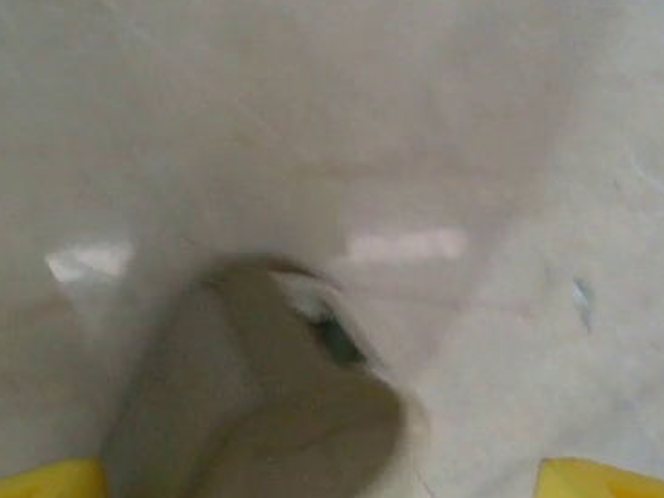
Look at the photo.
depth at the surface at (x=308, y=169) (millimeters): 97
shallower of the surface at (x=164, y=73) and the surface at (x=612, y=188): surface at (x=164, y=73)
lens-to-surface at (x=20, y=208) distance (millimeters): 85
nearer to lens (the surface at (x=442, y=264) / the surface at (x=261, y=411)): surface at (x=261, y=411)
